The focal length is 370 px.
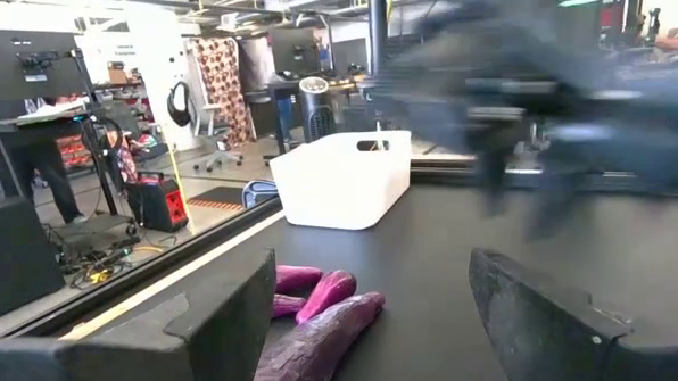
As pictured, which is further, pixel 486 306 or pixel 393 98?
pixel 393 98

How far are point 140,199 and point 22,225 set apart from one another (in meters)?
0.837

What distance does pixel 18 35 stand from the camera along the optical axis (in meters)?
2.293

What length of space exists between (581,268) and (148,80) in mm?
4436

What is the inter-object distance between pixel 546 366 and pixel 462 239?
0.316m

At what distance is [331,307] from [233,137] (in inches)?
167.43

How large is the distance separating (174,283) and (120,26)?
4441 millimetres

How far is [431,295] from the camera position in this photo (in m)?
0.292

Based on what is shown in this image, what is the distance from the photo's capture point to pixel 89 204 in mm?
3189

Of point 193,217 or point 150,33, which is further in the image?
point 150,33

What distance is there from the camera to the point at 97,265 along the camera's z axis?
2399mm

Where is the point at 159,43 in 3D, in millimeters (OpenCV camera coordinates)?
(-1926, -1578, 3975)

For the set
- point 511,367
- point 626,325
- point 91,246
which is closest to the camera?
point 626,325

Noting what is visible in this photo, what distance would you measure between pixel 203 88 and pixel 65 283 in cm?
255.6

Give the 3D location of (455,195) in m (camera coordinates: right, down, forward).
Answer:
(0.160, 0.006, 0.505)

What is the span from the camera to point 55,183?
2.774 metres

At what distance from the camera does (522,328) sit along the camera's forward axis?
0.079m

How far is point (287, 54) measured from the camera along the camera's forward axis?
3348mm

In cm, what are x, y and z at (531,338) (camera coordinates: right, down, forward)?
(4.1, 3.1, 7.6)

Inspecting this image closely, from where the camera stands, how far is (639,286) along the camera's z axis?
27.1 cm

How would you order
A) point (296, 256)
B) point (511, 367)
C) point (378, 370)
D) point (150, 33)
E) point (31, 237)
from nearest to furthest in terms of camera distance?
1. point (511, 367)
2. point (378, 370)
3. point (296, 256)
4. point (31, 237)
5. point (150, 33)

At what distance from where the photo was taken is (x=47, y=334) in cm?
29.6

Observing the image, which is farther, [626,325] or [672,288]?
[672,288]
